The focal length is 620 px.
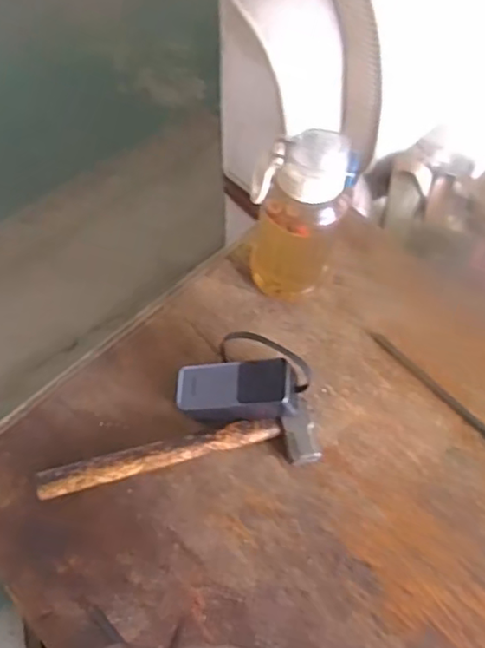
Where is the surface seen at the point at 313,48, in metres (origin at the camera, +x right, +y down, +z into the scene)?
(0.115, -0.441, 1.037)

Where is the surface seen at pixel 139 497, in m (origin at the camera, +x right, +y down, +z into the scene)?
(-0.116, 0.197, 0.691)

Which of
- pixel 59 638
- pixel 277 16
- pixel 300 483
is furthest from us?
pixel 277 16

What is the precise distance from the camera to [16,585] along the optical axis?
63.7 cm

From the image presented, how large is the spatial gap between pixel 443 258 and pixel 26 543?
2.780ft

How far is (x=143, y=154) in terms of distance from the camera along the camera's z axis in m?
1.930

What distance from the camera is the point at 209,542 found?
0.670m

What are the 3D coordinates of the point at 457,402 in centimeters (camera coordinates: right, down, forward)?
(26.0, 9.5, 75.1)

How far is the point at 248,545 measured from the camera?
67.1cm

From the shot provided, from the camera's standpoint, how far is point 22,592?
0.635 meters

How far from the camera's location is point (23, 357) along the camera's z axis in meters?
1.529

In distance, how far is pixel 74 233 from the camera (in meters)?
1.748

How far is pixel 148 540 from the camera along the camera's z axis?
669mm

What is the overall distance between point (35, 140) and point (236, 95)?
1.416m

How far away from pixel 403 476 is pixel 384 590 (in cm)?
12.9

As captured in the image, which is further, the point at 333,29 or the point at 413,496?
the point at 333,29

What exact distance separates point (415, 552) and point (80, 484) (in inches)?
14.88

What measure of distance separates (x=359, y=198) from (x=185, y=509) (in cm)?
66.5

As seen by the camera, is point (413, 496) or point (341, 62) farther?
point (341, 62)

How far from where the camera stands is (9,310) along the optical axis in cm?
155.8

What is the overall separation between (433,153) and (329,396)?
2.192 feet

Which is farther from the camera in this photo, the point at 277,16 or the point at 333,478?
the point at 277,16

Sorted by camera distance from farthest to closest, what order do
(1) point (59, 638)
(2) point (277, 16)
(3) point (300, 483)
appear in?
1. (2) point (277, 16)
2. (3) point (300, 483)
3. (1) point (59, 638)
